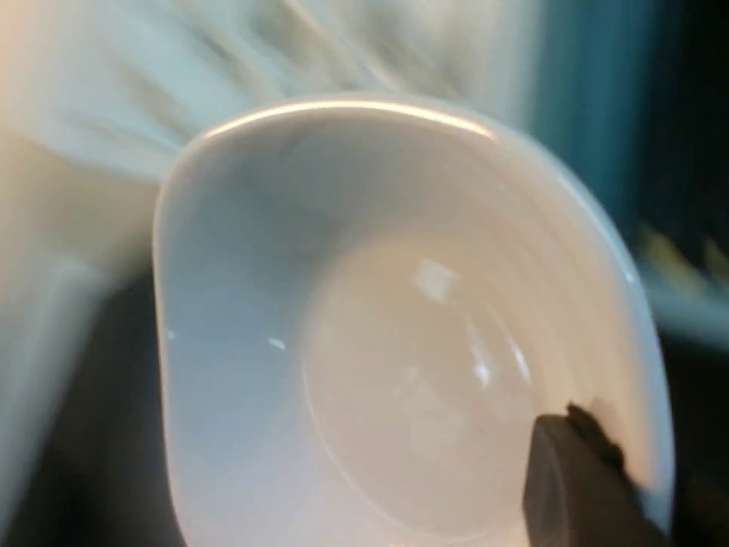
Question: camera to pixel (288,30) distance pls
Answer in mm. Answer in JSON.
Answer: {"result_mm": 354}

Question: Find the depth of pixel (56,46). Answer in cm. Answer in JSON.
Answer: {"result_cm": 34.8}

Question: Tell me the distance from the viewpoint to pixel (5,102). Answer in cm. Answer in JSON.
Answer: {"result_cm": 33.2}

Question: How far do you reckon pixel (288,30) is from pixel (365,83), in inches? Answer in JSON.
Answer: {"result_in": 2.2}

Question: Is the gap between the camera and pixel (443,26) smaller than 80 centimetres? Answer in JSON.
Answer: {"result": true}

